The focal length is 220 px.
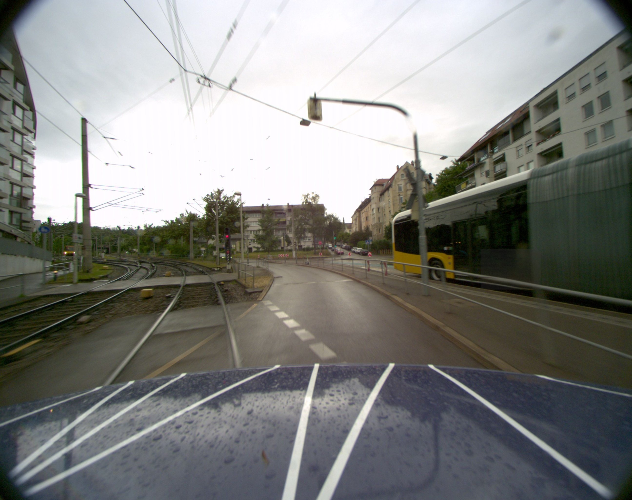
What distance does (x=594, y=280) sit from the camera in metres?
4.37

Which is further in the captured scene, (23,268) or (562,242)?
(23,268)

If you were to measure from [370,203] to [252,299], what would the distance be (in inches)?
3005

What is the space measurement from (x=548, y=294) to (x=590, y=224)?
1716 millimetres

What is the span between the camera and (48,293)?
10.2 meters

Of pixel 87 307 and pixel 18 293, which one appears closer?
pixel 87 307

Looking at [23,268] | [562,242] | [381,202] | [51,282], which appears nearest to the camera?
[562,242]

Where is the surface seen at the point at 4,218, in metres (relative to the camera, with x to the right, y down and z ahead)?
(-29.96, -3.28, 21.27)

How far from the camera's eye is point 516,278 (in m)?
5.74

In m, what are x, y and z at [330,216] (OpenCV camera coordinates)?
(2.99, -8.43, 52.14)

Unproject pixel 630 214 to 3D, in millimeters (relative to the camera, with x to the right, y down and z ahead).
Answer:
(5485, -662, 3885)

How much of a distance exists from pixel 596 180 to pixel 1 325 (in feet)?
48.7

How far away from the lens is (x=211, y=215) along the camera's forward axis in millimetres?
29026

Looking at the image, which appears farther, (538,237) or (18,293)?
(18,293)

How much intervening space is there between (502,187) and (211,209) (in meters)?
30.4

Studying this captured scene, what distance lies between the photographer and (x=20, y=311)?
7617 millimetres

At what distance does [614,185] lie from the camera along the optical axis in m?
4.06

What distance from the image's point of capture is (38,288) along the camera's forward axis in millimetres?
11441

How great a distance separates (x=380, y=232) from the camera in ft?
218

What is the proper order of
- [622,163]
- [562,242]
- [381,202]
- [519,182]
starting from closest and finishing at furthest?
[622,163] < [562,242] < [519,182] < [381,202]

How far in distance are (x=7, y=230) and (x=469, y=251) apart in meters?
32.7

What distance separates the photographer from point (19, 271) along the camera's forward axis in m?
14.7

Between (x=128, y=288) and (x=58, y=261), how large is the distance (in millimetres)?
27923
